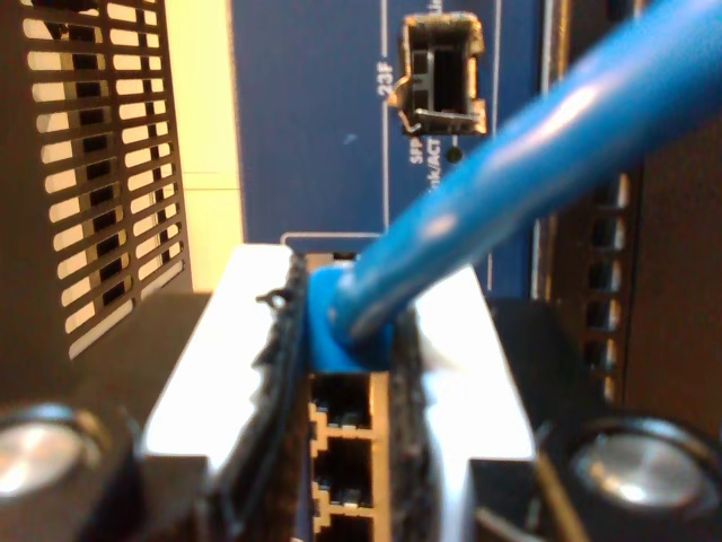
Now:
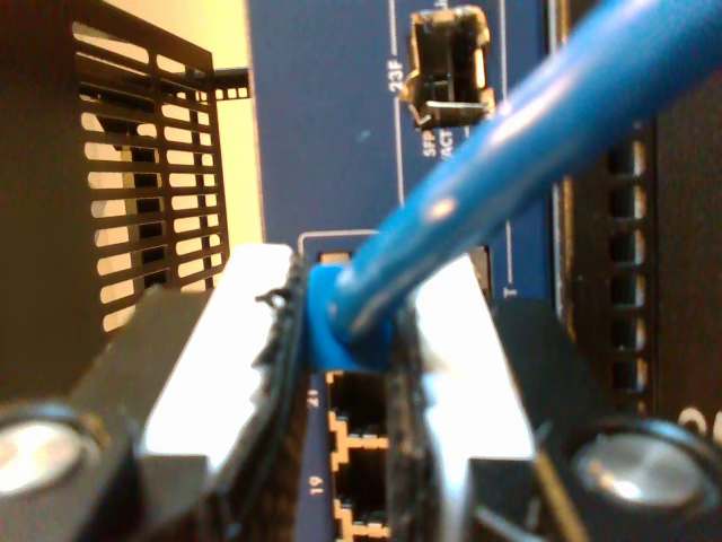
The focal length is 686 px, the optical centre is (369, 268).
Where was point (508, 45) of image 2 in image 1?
[501, 55]
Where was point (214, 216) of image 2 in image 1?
[164, 124]
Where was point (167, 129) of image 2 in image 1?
[112, 31]
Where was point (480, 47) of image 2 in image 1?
[473, 56]
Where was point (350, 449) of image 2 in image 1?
[329, 438]
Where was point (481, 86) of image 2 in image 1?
[472, 96]
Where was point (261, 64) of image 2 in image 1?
[243, 58]
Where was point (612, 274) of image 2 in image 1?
[590, 299]
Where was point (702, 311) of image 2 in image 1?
[671, 336]
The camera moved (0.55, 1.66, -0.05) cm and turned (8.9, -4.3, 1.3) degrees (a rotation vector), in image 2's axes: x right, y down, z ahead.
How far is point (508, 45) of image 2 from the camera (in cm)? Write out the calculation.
In image 1: (501, 55)
Lens distortion: small
With the camera's turn undone = (501, 55) rotated by (-8.9, 4.3, -1.3) degrees = (546, 161)
Parallax in y = 161 - 45 = 116 px
Pixels from centre = 161 - 268 = -107 px
Depth = (focal length * move down - pixels from centre * move ahead) / parallax = (686 * 1.66 - (-107) * (-0.05)) / 116 = (1138.76 - 5.35) / 116 = 1133.41 / 116 = 9.8 cm
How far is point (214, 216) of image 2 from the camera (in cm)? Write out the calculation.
In image 1: (164, 124)
Lens distortion: small
With the camera's turn undone = (164, 124) rotated by (-8.9, 4.3, -1.3) degrees = (221, 238)
Parallax in y = 238 - 216 = 22 px
Pixels from centre = 238 - 268 = -30 px
Depth = (focal length * move down - pixels from centre * move ahead) / parallax = (686 * 1.66 - (-30) * (-0.05)) / 22 = (1138.76 - 1.5) / 22 = 1137.26 / 22 = 51.7 cm
